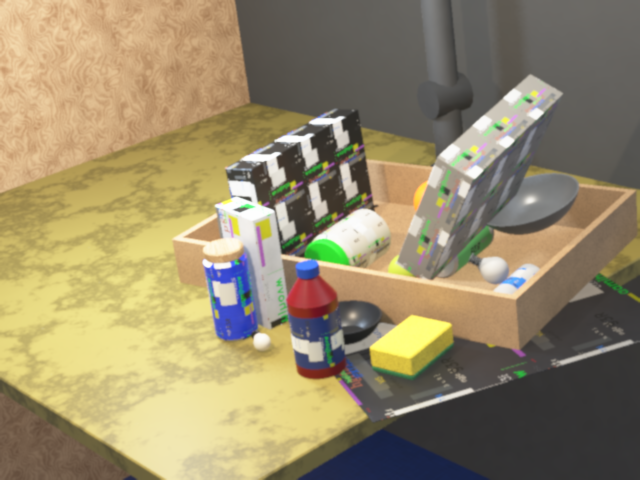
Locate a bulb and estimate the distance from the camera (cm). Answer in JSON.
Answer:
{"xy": [491, 268], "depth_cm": 178.0}

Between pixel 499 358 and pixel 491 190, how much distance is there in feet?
0.839

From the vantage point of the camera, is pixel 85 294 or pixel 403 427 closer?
pixel 85 294

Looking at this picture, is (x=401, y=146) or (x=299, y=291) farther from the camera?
(x=401, y=146)

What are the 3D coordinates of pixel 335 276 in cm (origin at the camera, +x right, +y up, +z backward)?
(2.2, -5.2, -183.1)

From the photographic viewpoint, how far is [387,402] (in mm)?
1608

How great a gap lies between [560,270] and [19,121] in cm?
124.6

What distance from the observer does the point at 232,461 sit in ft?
5.012

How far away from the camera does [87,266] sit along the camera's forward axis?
84.34 inches

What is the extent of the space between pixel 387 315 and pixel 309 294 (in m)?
0.192

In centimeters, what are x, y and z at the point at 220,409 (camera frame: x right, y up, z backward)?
(-12.8, -21.8, -164.6)

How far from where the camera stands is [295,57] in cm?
273.4

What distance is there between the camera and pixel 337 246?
1.897 meters

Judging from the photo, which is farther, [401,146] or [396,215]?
[401,146]

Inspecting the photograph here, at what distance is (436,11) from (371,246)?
0.453 metres

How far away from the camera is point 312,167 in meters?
2.013

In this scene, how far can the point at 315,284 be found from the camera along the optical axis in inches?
65.02

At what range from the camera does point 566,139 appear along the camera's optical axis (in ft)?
7.329

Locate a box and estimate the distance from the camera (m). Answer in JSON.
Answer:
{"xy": [259, 256], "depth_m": 1.792}
